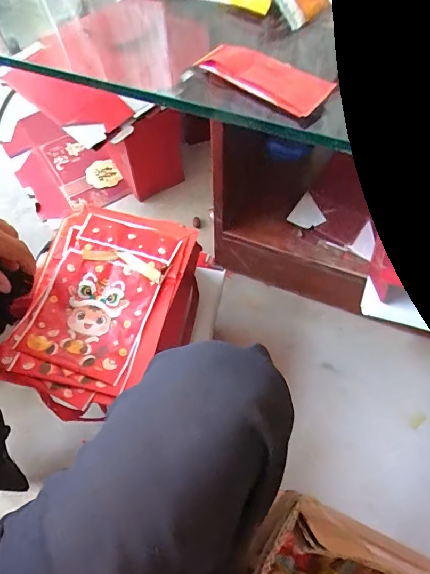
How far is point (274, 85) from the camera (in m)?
0.294
